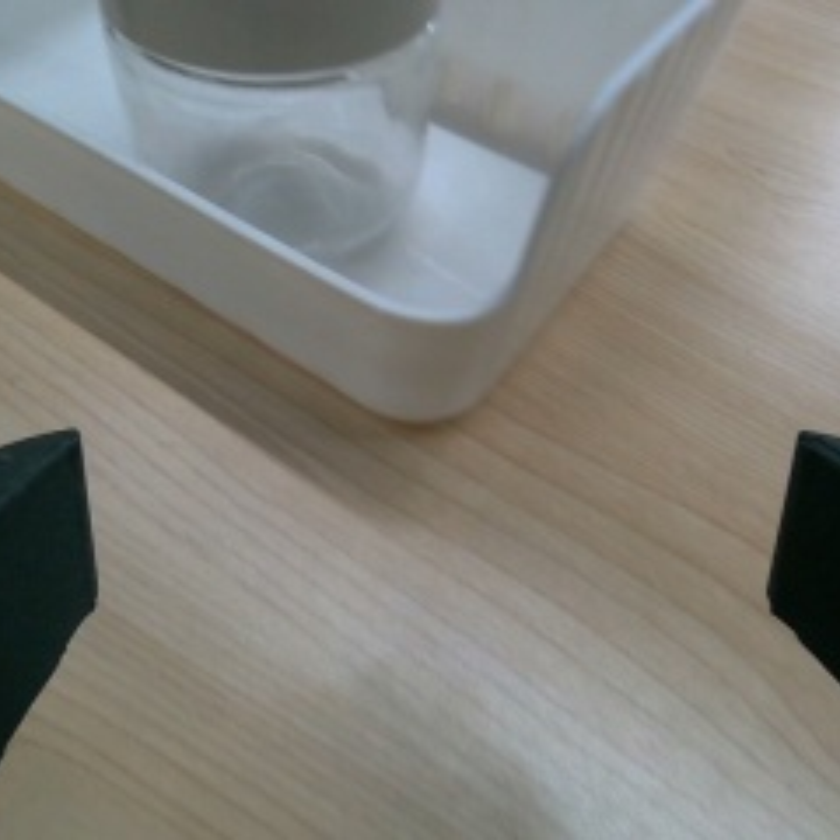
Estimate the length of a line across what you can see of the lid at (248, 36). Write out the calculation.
True span ≈ 6.0 cm
Edges: (124, 36), (411, 36)
Apparent span = 411 − 124 = 287 px
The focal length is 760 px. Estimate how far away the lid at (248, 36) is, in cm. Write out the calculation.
Depth = focal length × true span ÷ apparent span = 760 × 6.0 ÷ 287 = 15.9 cm
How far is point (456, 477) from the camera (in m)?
0.19
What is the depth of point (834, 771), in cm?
15.1
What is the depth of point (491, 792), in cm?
14.7
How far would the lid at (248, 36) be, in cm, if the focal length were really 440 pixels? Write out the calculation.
Depth = focal length × true span ÷ apparent span = 440 × 6.0 ÷ 287 = 9.2 cm
